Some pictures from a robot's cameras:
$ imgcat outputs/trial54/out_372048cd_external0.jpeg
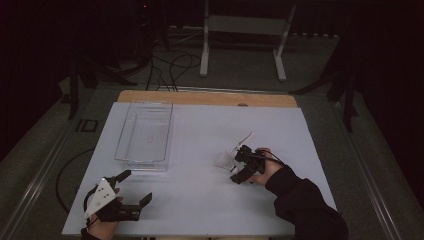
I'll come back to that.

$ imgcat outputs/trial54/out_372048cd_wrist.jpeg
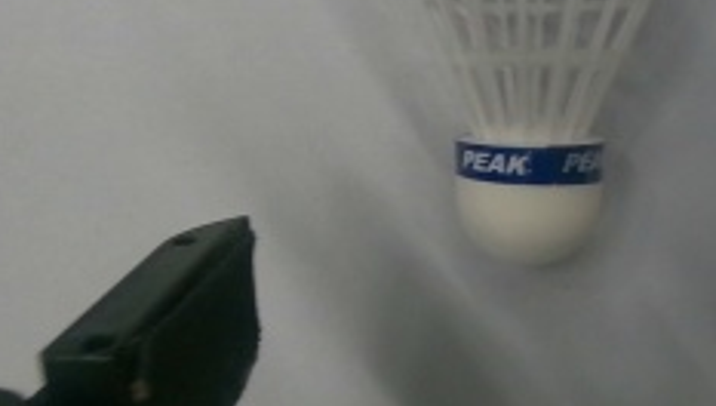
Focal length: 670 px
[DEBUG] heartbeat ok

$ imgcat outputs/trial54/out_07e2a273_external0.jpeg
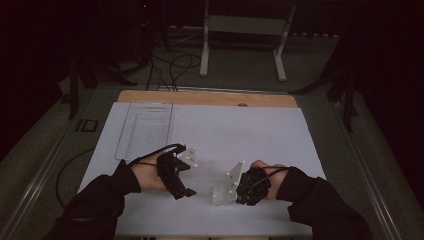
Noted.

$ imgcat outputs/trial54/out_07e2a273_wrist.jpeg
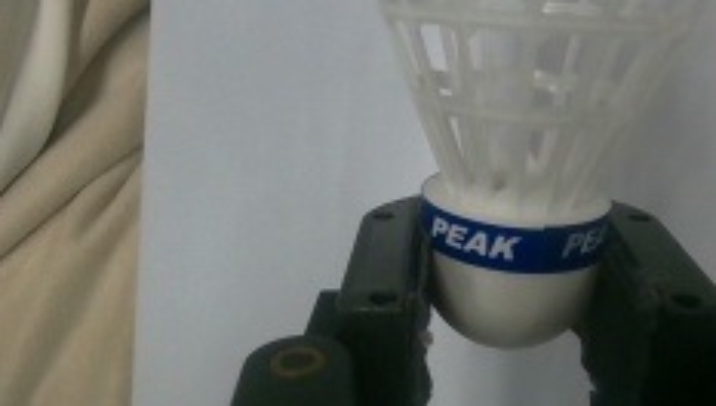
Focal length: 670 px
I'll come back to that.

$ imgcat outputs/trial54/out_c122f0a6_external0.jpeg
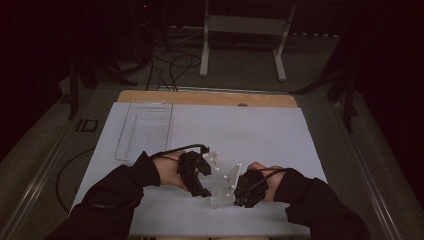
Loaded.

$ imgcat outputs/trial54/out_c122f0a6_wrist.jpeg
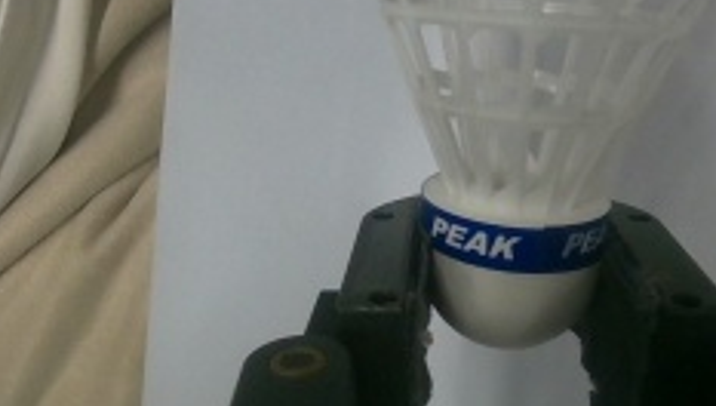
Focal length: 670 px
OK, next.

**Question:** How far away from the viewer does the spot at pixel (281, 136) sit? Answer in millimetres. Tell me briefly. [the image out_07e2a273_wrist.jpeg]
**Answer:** Approximately 173 millimeters.

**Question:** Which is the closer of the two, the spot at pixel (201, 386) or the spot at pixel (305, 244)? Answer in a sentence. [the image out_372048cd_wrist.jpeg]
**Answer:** The spot at pixel (201, 386) is closer to the camera.

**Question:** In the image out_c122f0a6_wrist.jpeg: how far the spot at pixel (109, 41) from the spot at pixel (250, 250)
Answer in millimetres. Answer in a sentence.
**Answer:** They're about 99 millimeters apart.

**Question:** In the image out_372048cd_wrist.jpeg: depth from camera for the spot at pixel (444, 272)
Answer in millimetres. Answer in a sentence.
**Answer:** I'd estimate 129 millimeters.

